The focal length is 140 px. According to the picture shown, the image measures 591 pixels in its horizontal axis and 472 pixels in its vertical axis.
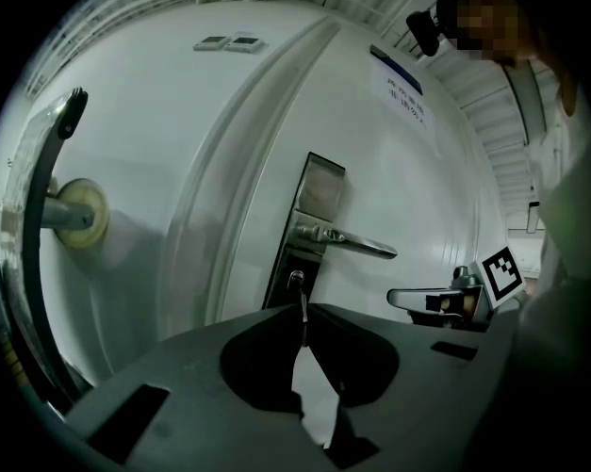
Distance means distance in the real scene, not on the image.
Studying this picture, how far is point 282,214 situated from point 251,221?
0.045 m

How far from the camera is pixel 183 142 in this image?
17.4cm

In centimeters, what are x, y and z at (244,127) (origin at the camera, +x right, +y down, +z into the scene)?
(-8.4, -17.6, 19.2)

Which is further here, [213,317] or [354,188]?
[354,188]

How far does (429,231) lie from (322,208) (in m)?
0.324

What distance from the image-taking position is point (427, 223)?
0.287m

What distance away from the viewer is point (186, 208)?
0.181m

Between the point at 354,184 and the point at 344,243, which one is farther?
the point at 354,184

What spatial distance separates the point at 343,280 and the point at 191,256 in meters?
0.245

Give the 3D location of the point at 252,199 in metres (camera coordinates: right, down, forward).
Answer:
(-0.062, -0.052, 0.194)

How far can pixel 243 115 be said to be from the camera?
0.190 metres

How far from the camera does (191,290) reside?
184mm

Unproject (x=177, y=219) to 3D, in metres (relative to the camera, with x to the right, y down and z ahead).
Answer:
(-0.176, -0.025, 0.179)

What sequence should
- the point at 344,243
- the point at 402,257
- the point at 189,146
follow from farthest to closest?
the point at 402,257 > the point at 189,146 > the point at 344,243

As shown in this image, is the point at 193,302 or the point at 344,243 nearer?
the point at 344,243

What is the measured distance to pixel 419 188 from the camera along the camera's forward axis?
0.909 ft

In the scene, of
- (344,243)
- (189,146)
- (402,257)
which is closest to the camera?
(344,243)

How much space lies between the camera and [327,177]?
20.9 centimetres

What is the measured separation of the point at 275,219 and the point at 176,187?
166 millimetres

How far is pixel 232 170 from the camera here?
0.193 m

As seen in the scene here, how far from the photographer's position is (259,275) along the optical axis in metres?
0.197

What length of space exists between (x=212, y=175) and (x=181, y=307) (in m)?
0.212

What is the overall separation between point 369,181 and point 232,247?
10.33 inches
